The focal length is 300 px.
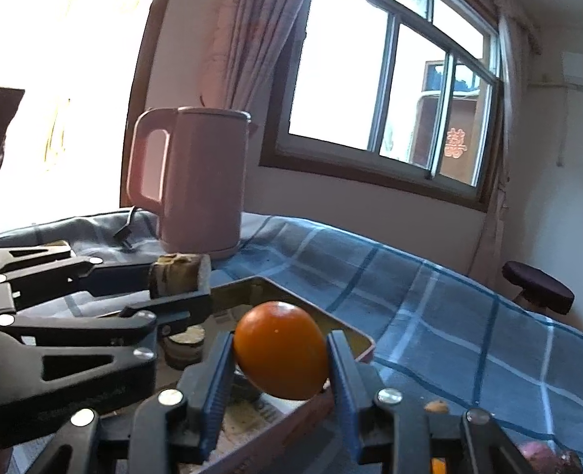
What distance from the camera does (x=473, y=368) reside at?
27.8 centimetres

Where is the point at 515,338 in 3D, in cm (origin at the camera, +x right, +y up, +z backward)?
(30.4, -12.7, -30.7)

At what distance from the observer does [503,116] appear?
1.787m

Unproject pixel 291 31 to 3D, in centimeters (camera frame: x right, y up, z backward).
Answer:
(1.3, 88.3, -108.1)

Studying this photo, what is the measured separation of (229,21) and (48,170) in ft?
3.258

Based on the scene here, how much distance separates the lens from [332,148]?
140.2 cm

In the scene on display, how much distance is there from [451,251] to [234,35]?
195.2cm

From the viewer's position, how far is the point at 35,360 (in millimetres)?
63

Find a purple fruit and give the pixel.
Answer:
(536, 456)

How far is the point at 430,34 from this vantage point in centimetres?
140.7

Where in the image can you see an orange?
(280, 356)

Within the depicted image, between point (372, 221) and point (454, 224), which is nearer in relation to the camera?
point (372, 221)

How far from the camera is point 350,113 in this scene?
1431mm

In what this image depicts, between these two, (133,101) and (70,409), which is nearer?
(70,409)

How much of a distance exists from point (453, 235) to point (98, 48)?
7.664 feet

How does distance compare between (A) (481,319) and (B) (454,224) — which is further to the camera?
(B) (454,224)

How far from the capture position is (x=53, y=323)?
8.2cm

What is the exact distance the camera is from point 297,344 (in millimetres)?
101

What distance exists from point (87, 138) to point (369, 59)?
138.6 centimetres
